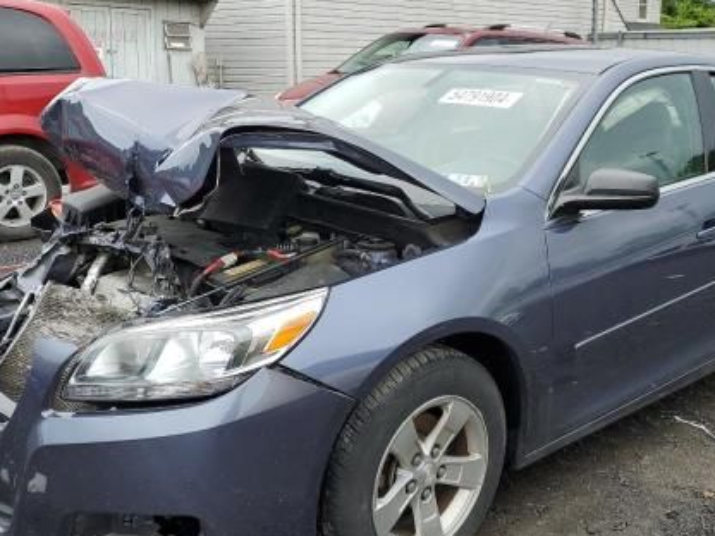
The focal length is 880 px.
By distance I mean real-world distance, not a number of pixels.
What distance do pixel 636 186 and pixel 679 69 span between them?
1.10 m

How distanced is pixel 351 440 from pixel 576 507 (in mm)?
1195

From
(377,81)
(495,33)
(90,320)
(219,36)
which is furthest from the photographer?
(219,36)

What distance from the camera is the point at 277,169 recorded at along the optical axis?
323 centimetres

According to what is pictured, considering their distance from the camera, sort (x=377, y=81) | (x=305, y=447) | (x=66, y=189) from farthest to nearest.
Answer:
1. (x=66, y=189)
2. (x=377, y=81)
3. (x=305, y=447)

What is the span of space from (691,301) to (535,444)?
3.25 ft

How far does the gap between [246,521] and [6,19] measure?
20.1 ft

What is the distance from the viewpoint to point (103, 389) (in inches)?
92.7

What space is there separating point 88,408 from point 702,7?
5041 centimetres

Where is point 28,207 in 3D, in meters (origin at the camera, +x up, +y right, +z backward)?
(0.50, -2.68, -7.33)

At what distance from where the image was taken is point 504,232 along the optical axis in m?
2.83

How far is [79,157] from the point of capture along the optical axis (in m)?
3.56

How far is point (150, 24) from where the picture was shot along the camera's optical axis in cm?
1411

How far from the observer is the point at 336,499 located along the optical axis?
2448mm

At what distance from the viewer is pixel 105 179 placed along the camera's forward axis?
135 inches

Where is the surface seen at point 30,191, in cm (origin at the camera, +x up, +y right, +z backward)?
(62, -265, -730)

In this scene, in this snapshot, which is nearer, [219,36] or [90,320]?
[90,320]

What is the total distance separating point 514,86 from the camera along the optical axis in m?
3.53

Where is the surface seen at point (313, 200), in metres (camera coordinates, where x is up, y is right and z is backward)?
(0.25, -0.16, -3.23)

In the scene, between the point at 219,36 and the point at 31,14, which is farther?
the point at 219,36

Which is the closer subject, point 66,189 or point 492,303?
point 492,303

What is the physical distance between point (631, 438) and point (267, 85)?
12834 mm

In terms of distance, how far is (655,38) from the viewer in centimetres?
1889
